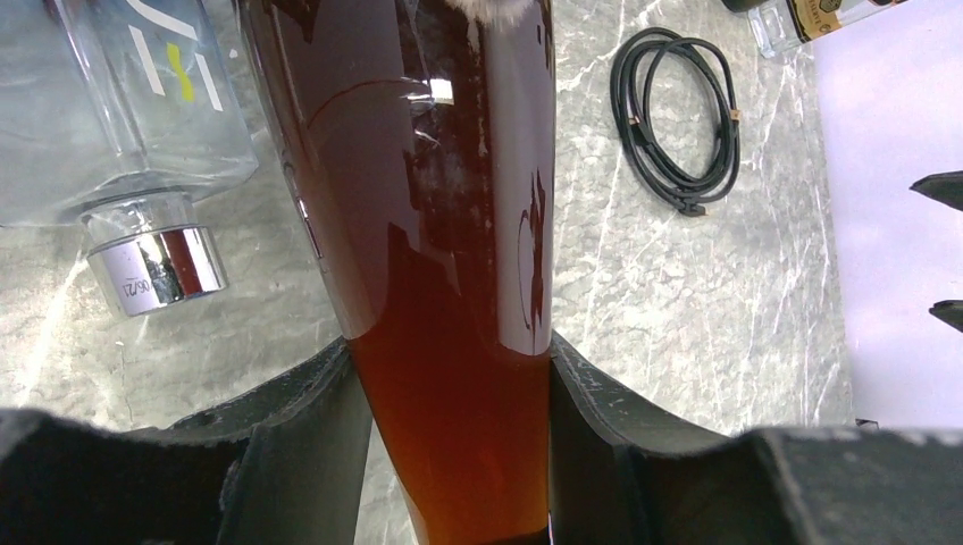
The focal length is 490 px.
(1) Depth to the silver cap, please. Tell me briefly.
Solution: It's roughly 142 mm from the lens.
(2) What's the minimum gripper opening that fits around the silver cap? Tell me briefly.
Solution: That'd be about 21 mm.
